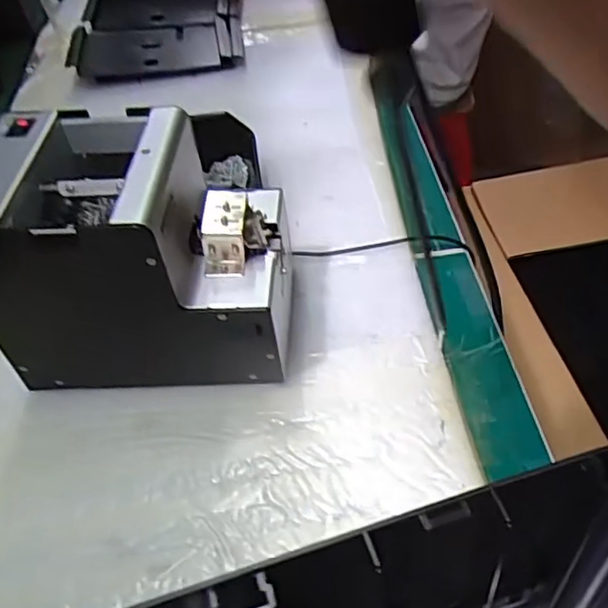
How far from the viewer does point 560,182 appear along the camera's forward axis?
3.742 ft

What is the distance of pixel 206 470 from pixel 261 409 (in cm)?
5.5

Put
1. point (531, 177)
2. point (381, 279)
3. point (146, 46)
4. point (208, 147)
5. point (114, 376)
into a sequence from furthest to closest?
point (531, 177) → point (146, 46) → point (208, 147) → point (381, 279) → point (114, 376)

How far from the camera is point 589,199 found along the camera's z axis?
115.5 cm

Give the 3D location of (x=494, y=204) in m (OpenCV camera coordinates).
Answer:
(0.354, -0.185, 1.152)

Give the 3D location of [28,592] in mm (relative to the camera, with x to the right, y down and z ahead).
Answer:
(-155, 162, 349)

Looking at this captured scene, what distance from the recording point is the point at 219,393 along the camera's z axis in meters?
0.434

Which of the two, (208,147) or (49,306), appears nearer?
(49,306)

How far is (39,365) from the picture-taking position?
430 mm

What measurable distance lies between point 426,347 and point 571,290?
61.1 centimetres

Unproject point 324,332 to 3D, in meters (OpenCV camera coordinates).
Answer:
(0.016, 0.022, 0.462)

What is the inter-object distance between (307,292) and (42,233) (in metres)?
0.208

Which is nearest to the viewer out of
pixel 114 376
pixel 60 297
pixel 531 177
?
pixel 60 297

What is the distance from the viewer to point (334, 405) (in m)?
0.415

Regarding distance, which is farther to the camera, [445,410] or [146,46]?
[146,46]

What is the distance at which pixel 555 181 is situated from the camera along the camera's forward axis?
1140 mm

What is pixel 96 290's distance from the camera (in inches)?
14.98

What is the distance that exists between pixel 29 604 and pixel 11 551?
39 millimetres

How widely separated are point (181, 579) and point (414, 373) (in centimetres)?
19.9

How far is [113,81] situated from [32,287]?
0.480m

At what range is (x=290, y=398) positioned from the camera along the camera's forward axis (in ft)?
1.397

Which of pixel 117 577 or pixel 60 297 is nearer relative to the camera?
pixel 117 577

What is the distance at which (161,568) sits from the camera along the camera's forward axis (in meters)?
0.348
